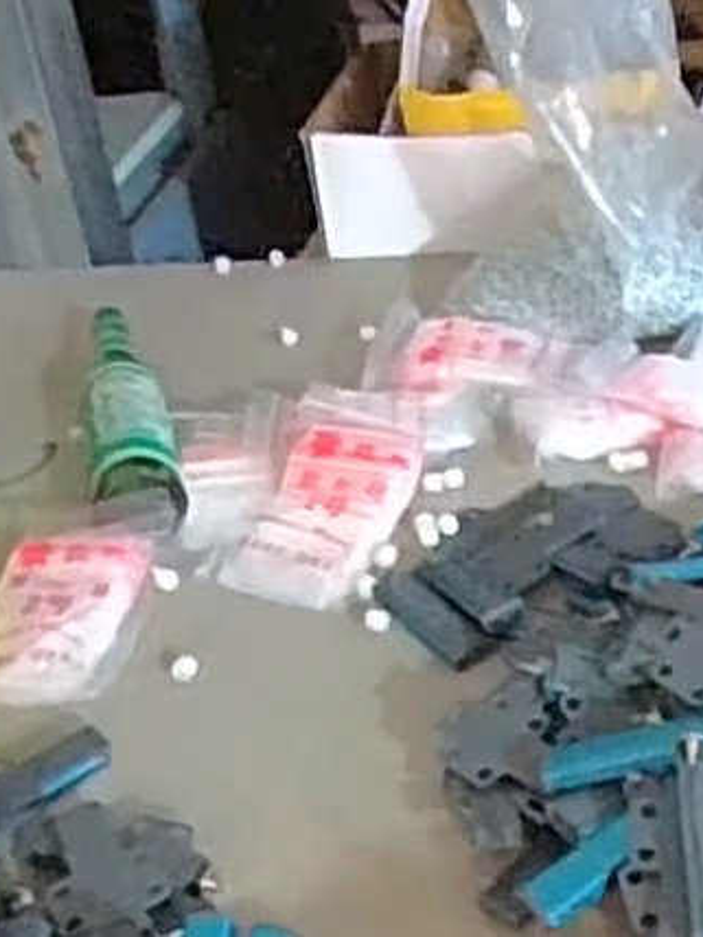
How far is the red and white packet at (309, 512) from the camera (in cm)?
80.1
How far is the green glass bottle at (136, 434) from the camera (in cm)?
86.9
